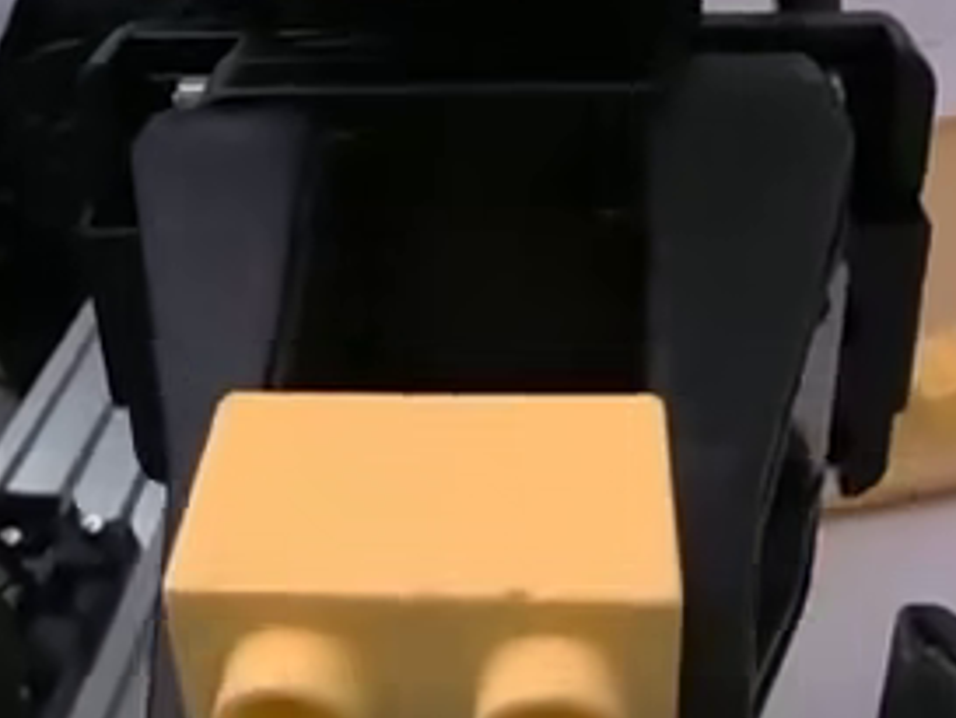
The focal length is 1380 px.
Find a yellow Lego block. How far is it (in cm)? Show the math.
Position in the image: (425, 593)
Opposite edges: (172, 662), (676, 667)
Size in pixels = sqrt((676 - 172)**2 + (667 - 662)**2) = 504 px
Actual size ~ 3.2 cm
Depth = focal length * actual size / size in pixels = 1380 * 3.2 / 504 = 8.8 cm
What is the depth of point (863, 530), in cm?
49.3
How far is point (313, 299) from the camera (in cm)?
13.9
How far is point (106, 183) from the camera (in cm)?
17.0
